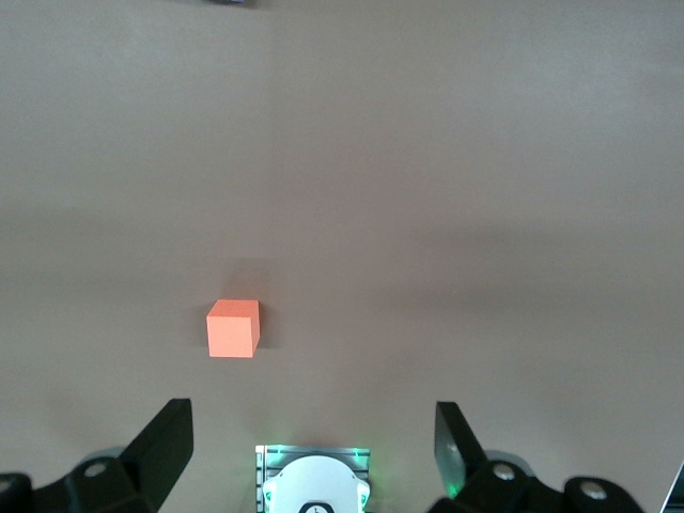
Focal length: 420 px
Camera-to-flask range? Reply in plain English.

I'd need a view that shows the flask, and this one doesn't.

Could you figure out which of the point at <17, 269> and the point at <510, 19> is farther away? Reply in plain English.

Depth comparison of the point at <17, 269> and the point at <510, 19>: the farther is the point at <17, 269>.

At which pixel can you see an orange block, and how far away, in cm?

<234, 328>, 56.6 cm

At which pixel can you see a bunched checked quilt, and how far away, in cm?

I can't find the bunched checked quilt in this picture.

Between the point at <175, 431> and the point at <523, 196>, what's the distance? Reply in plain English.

The estimated distance from the point at <523, 196> to the point at <175, 431> is 55.7 cm.

